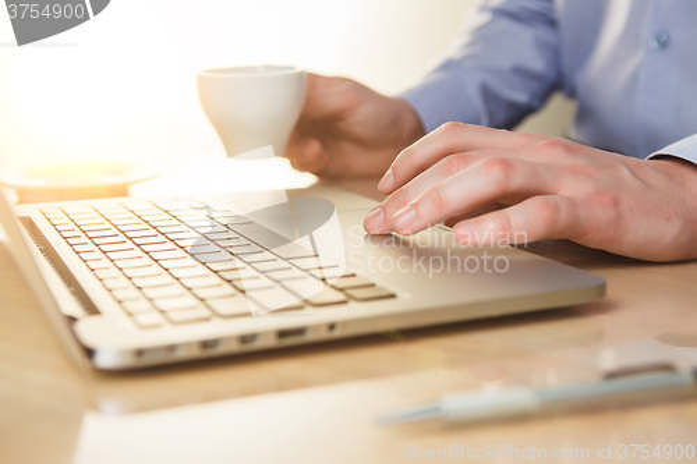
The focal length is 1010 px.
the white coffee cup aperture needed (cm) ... 7
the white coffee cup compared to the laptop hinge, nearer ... laptop hinge
